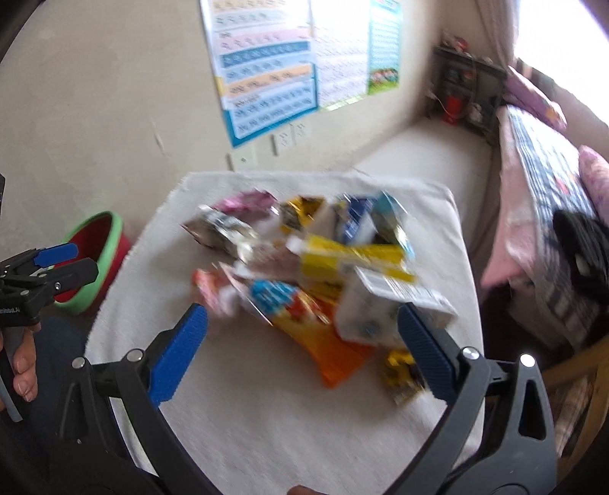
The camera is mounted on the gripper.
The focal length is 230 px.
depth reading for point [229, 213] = 33.2 cm.
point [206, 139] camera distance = 56.7 cm.
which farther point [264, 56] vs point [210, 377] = Point [264, 56].
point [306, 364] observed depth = 21.9 cm.
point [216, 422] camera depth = 17.6 cm.
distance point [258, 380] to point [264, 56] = 76.2 cm.
